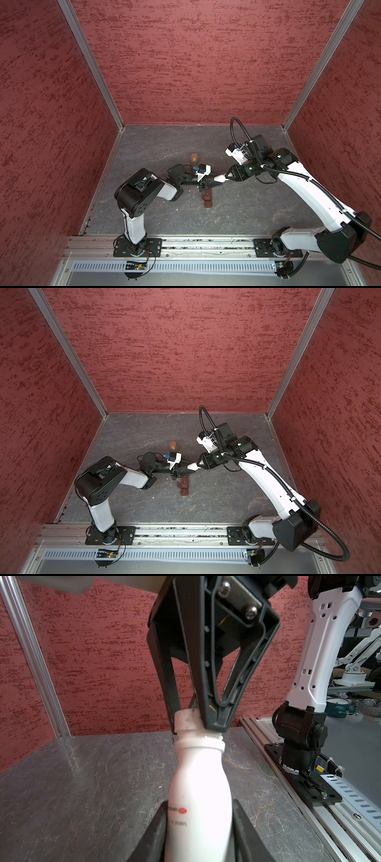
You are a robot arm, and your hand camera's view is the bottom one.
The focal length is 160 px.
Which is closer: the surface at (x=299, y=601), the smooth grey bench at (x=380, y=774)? the smooth grey bench at (x=380, y=774)
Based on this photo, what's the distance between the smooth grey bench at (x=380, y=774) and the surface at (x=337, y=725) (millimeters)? ~265 mm
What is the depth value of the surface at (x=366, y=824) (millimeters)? ~250 mm
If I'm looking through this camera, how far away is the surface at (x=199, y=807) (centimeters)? ~7 cm
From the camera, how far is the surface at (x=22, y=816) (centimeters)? ~33 cm
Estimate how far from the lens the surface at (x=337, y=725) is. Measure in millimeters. ~568 mm
